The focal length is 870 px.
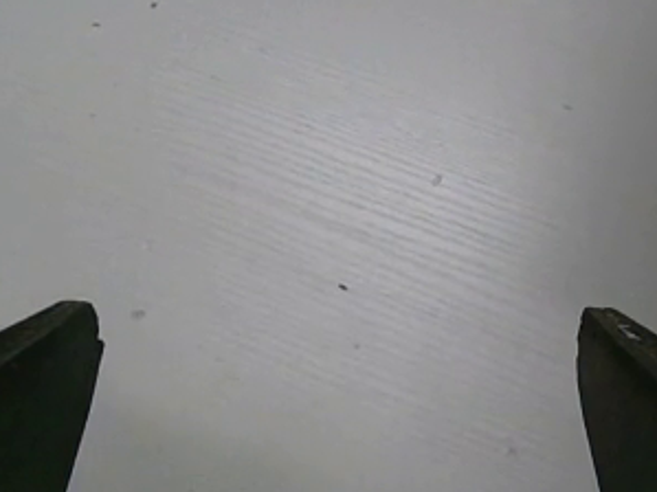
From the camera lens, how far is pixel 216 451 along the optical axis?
0.358m

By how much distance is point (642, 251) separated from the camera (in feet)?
1.300

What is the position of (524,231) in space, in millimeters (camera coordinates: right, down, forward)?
(90, -7, 391)

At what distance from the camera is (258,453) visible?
0.360 m

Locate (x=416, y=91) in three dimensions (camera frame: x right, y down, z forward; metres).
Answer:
(0.041, -0.072, 0.398)

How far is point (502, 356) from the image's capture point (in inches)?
14.95

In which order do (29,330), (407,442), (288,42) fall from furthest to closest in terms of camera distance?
(288,42)
(407,442)
(29,330)

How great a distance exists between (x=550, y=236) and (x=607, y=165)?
0.046 metres

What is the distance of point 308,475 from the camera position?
1.182ft

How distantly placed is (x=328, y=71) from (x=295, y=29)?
0.081 feet

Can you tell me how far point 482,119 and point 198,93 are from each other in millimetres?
130

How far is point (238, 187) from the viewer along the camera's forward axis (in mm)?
379

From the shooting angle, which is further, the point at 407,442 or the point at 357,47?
the point at 357,47

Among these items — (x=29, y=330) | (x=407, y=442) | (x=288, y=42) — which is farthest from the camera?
(x=288, y=42)

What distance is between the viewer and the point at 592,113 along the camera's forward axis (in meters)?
0.407

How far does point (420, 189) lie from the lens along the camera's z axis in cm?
38.9

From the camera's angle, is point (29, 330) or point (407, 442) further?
point (407, 442)

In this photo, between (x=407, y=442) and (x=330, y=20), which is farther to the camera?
(x=330, y=20)

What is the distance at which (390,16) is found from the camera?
0.403 metres

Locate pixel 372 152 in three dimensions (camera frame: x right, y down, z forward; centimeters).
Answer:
(2.0, -4.2, 38.9)

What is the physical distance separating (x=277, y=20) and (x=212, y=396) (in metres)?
0.171

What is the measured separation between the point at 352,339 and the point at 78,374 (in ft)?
0.775

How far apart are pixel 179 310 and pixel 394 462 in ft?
0.364
